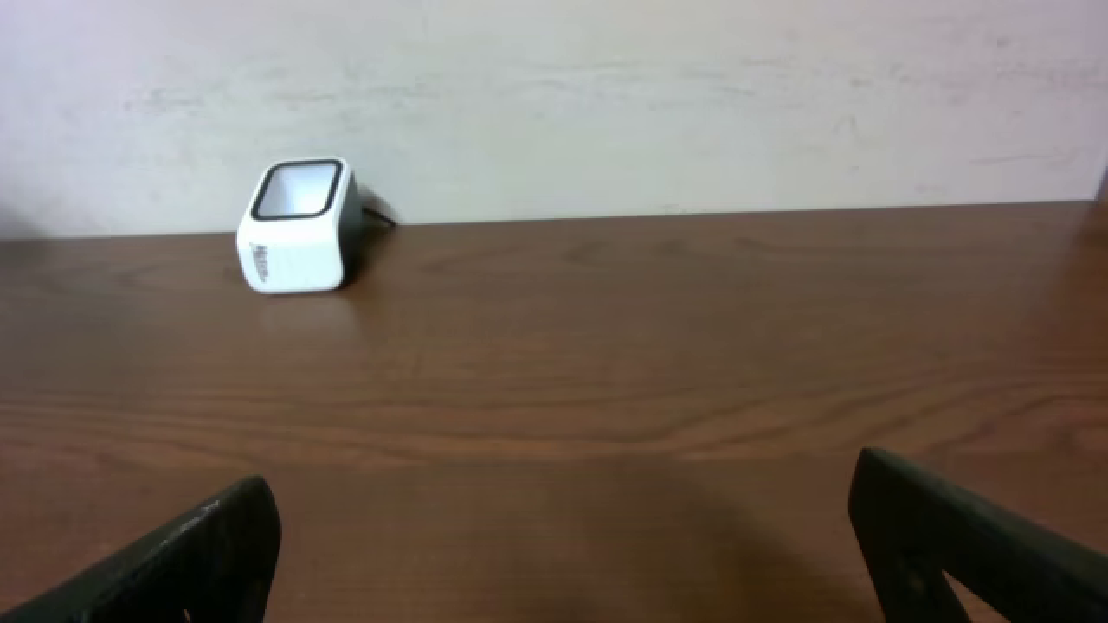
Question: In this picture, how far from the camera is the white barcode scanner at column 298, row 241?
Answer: approximately 47.0 cm

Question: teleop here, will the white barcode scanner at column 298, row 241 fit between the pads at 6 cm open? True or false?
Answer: false

